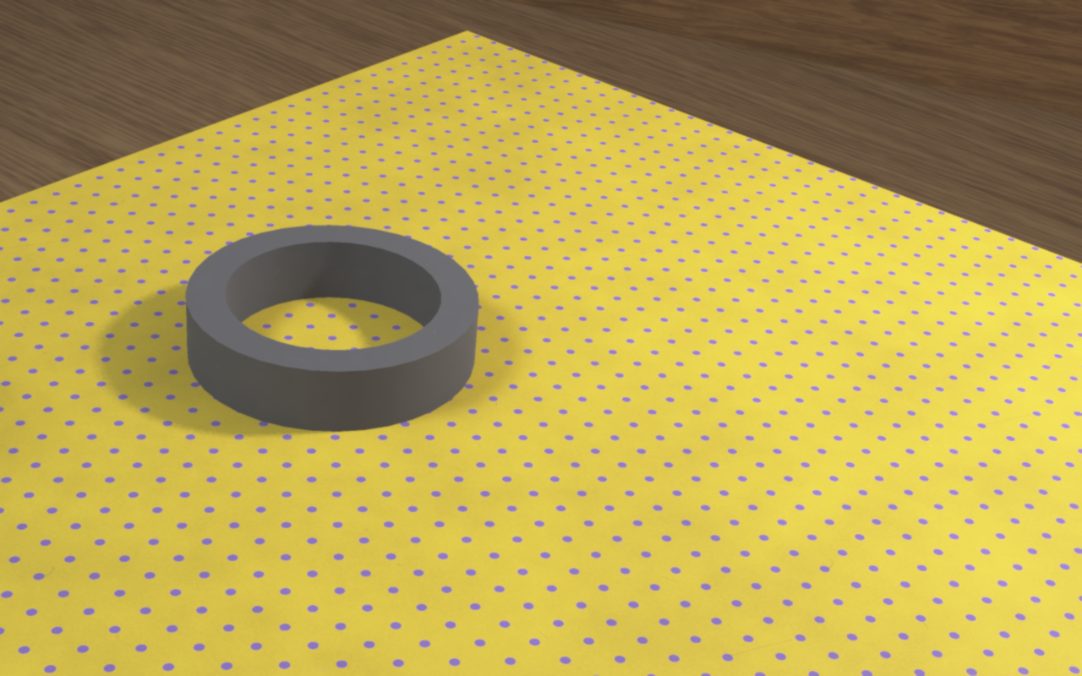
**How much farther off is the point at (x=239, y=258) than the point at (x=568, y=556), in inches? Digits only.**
3.6

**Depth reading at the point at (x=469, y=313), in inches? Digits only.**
23.7

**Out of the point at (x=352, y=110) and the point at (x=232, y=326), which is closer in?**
point at (x=232, y=326)

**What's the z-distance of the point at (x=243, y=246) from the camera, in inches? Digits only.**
24.8

